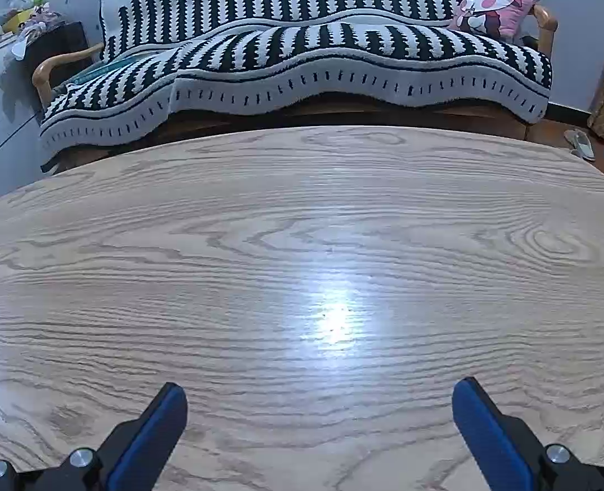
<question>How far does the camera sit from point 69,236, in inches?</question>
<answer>Approx. 12.9 inches.</answer>
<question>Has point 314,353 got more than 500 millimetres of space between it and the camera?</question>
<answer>Nope.</answer>
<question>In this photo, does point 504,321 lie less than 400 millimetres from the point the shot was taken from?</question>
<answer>Yep.</answer>
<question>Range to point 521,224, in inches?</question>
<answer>Approx. 10.3 inches.</answer>
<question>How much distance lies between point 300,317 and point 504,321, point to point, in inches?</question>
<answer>Approx. 5.4 inches.</answer>
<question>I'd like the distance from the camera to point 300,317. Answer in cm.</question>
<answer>Approx. 21.8 centimetres.</answer>
